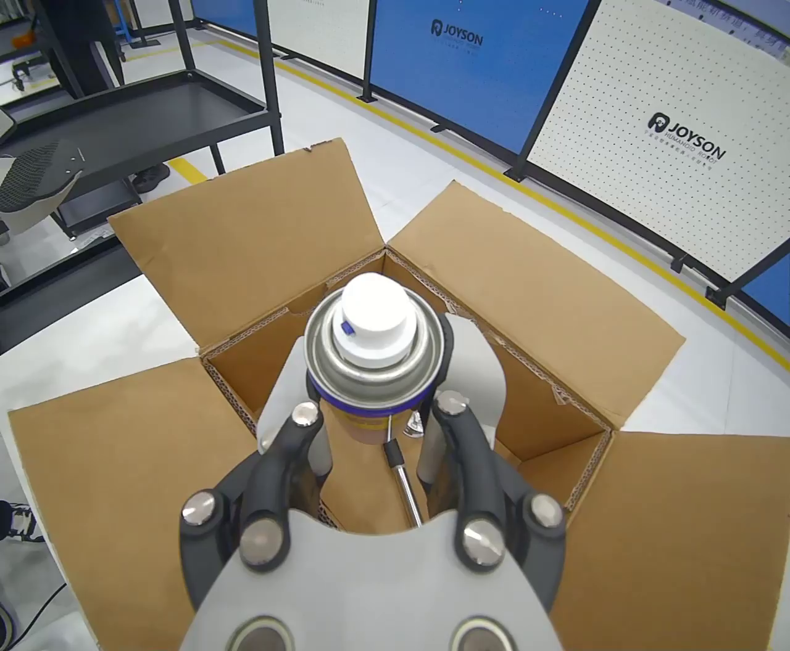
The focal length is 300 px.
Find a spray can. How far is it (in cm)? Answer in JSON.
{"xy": [373, 336], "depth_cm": 7.5}
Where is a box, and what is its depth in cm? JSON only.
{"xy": [248, 247], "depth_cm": 26.4}
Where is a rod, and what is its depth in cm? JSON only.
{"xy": [403, 477], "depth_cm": 34.8}
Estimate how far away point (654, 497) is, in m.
0.197
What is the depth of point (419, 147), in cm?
209.5
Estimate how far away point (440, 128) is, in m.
2.244
